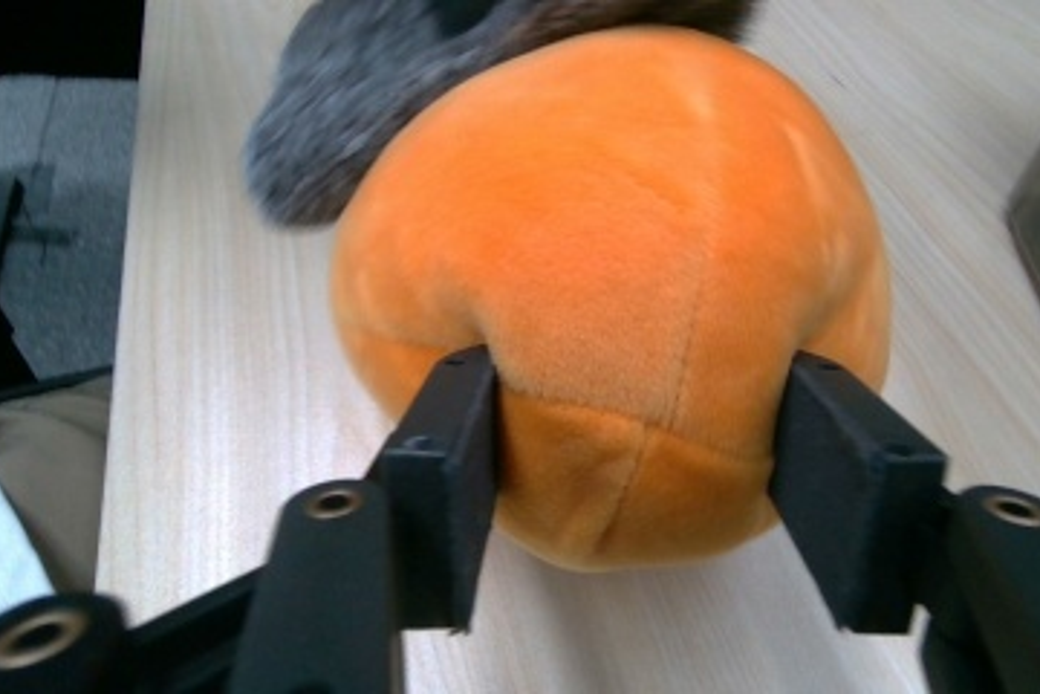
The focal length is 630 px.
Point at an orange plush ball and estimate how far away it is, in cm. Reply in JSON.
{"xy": [608, 221], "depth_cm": 8.7}
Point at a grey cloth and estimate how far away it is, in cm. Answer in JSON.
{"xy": [374, 62], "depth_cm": 14.6}
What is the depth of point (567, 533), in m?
0.09
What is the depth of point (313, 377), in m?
0.21
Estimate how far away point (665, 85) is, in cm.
9.2
